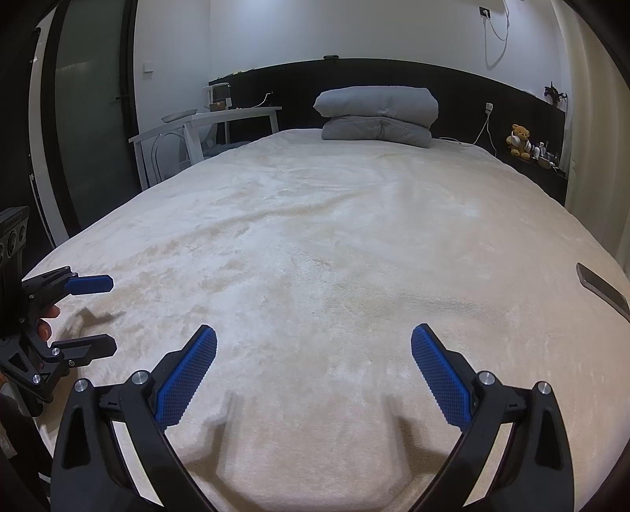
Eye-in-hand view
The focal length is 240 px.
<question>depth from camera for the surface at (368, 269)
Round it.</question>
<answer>I'd estimate 0.25 meters.</answer>
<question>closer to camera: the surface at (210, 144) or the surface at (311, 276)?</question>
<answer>The surface at (311, 276) is in front.</answer>
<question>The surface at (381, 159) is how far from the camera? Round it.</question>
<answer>0.70 meters, roughly.</answer>
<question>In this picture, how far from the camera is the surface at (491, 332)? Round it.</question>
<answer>That's 0.17 meters.</answer>
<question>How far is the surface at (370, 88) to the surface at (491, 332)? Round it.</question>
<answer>Roughly 1.37 meters.</answer>
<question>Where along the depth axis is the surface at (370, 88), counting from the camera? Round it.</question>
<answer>Around 1.06 meters.</answer>
